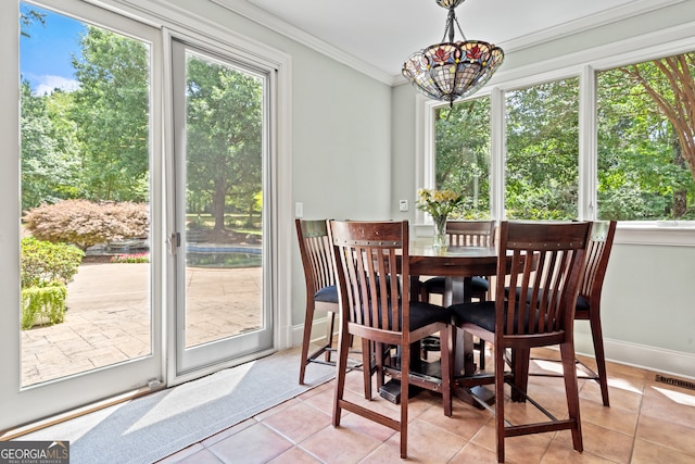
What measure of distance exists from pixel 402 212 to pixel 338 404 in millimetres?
2512

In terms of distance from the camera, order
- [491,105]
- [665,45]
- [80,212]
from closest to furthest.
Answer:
[80,212] → [665,45] → [491,105]

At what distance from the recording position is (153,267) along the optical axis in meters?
2.30

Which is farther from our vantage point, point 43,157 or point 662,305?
point 662,305

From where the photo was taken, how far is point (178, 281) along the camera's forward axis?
2.39m

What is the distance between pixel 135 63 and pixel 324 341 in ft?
7.79

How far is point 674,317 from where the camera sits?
255 centimetres

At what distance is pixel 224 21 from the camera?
2.56 meters

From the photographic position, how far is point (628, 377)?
8.14 ft

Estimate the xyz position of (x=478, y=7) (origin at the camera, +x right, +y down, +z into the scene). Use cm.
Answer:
(91, -157, 264)

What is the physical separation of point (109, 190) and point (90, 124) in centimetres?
36

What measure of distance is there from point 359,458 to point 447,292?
107 cm

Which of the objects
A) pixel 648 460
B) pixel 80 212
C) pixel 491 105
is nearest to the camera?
pixel 648 460

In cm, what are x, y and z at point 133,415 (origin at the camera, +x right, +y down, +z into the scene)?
(-111, 95, 196)

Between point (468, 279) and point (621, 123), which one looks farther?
point (621, 123)

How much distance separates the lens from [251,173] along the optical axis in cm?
280

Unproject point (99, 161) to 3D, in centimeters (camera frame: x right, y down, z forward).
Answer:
(-137, -39, 209)

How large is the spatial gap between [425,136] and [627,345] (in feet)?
7.96

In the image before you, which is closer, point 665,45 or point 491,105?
point 665,45

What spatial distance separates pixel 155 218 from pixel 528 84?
3050 mm

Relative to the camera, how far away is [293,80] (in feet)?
9.87

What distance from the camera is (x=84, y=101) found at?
2031mm

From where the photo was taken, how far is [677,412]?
2.03 meters
